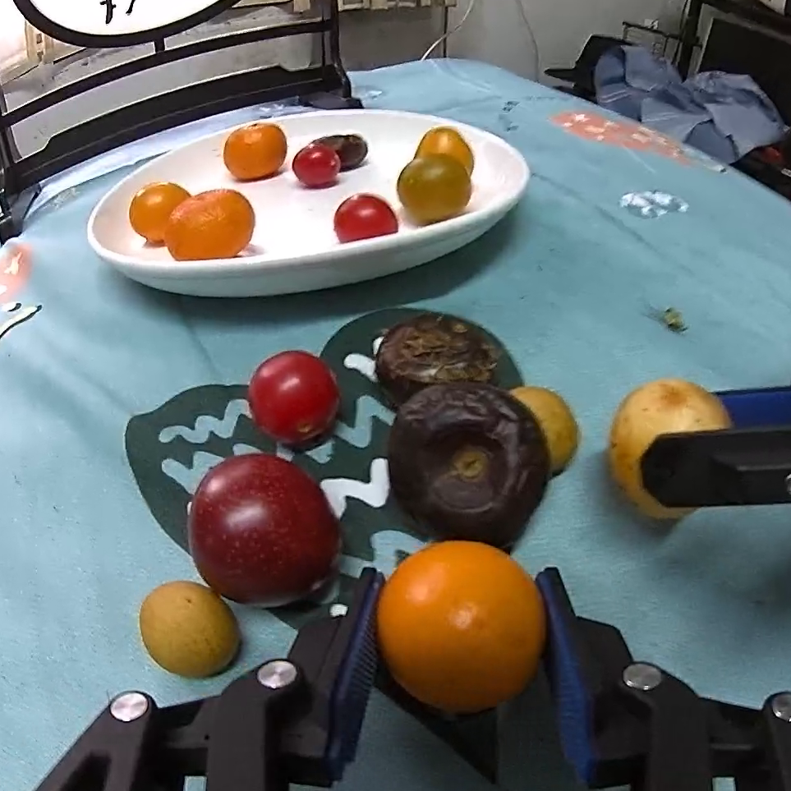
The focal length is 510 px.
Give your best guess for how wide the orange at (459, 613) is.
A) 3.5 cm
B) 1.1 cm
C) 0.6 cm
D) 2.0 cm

A

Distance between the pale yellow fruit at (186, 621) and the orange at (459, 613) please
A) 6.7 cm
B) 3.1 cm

A

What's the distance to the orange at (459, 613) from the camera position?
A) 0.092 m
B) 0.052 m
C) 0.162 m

A

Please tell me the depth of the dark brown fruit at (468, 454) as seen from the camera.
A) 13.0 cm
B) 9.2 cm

A

